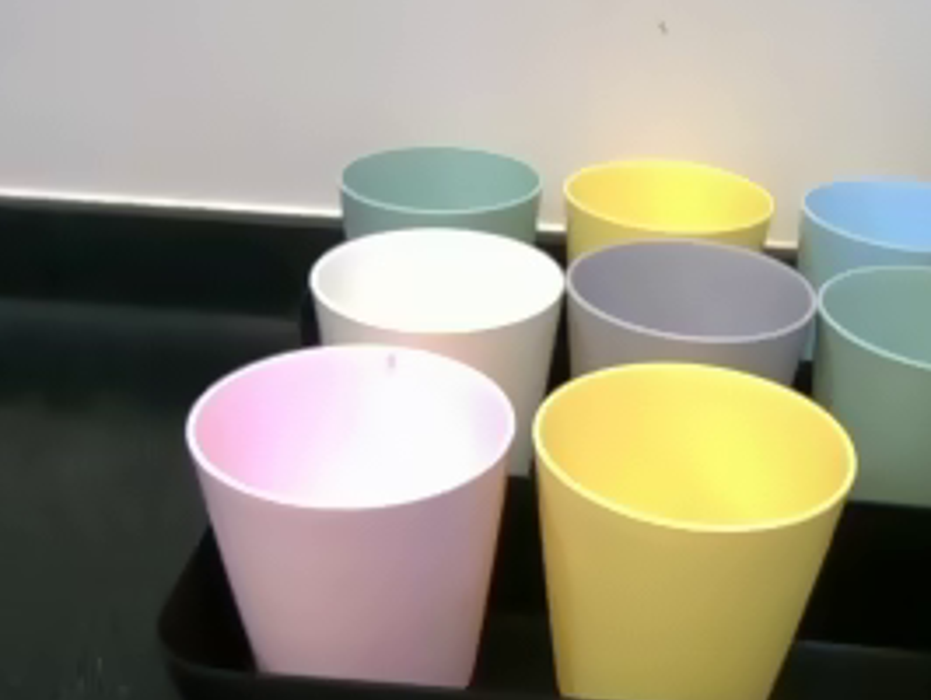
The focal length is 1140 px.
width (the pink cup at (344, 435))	6 centimetres
